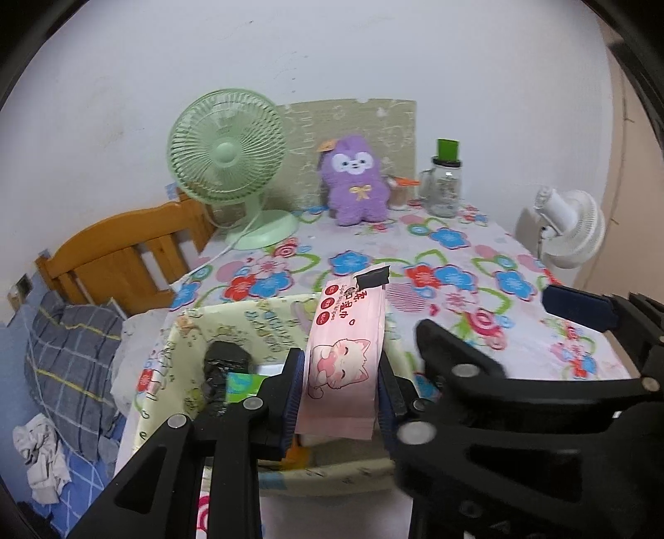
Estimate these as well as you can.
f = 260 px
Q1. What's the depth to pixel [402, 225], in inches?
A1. The camera is 20.7 inches from pixel [402, 225].

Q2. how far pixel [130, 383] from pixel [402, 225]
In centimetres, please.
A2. My estimate is 64.8 centimetres.

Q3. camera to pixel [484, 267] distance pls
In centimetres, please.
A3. Its depth is about 39.0 centimetres.

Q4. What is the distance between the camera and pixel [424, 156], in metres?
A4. 0.589 metres or so.

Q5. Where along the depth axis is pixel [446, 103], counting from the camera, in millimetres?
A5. Its depth is about 493 millimetres.

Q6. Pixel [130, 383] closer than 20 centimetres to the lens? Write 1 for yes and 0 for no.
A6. 0

